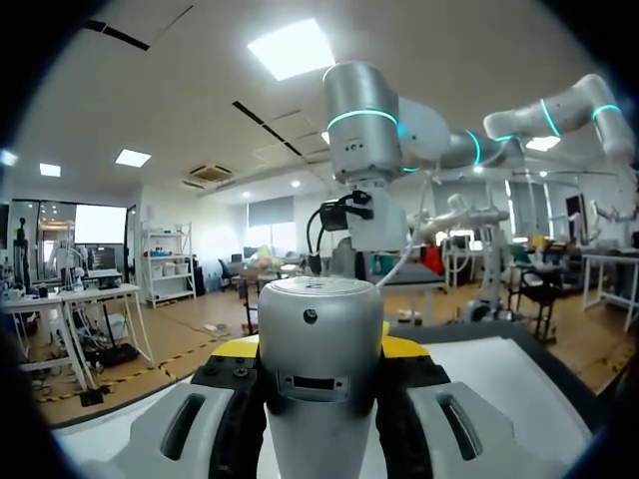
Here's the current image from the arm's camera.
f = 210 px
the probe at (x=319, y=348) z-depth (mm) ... 66
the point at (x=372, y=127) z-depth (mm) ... 225
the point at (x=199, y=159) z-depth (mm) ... 2935
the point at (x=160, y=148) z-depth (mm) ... 2223
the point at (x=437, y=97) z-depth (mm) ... 1722
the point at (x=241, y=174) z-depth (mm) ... 3979
